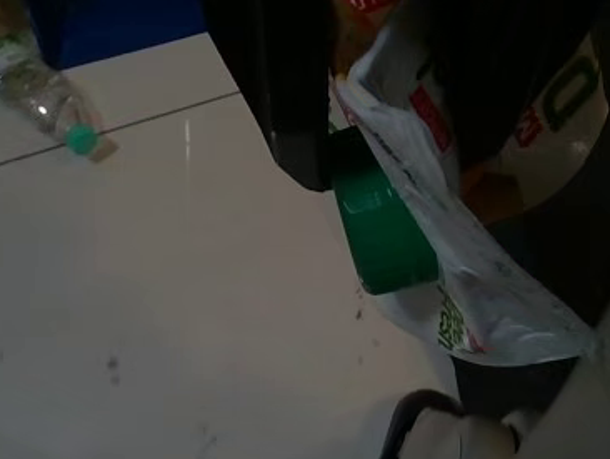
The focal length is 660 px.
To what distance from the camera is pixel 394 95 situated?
0.261ft

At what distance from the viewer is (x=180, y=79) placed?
29.50 inches

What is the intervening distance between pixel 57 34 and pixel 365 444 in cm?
56.3

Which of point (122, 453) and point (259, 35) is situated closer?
point (259, 35)

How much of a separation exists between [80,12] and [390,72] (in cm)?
78.5

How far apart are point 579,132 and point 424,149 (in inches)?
1.72

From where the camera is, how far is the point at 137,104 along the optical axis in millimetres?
732

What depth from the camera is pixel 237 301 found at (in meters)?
0.637

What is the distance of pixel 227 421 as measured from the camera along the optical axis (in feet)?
1.930

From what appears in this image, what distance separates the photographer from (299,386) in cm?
60.2

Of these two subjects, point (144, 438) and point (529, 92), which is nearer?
point (529, 92)

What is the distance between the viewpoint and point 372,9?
0.105m

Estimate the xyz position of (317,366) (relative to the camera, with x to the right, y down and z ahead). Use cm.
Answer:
(1.2, 12.6, 61.0)

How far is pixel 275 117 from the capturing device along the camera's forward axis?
82 millimetres

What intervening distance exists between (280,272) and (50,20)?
0.402m

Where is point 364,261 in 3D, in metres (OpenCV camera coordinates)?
(0.009, 0.005, 0.102)

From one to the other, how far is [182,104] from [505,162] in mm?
659

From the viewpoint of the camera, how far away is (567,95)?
0.106 m

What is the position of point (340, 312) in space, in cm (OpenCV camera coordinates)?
(3.5, 8.0, 63.3)

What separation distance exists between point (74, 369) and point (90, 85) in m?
0.317

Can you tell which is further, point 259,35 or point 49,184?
point 49,184
